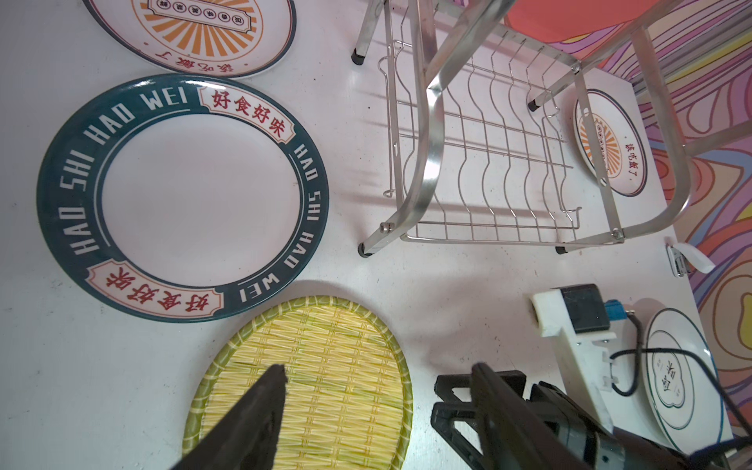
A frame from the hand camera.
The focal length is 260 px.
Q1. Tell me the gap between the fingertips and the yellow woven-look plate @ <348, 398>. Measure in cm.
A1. 17.2

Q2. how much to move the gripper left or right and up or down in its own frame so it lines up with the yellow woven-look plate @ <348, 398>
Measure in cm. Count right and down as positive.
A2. [-2.5, 14.6]

